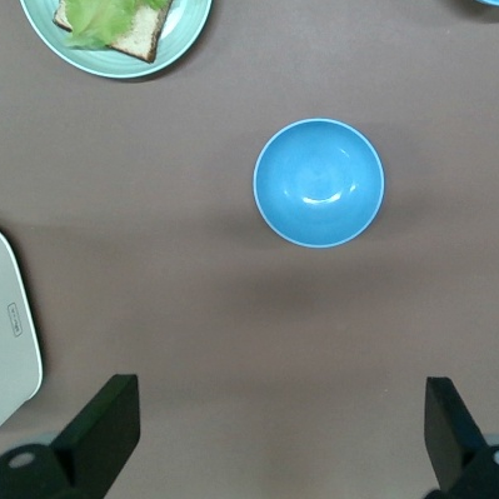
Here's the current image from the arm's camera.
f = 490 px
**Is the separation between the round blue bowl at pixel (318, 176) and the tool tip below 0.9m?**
yep

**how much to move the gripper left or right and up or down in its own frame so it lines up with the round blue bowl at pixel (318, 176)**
right 0.013m, up 0.059m

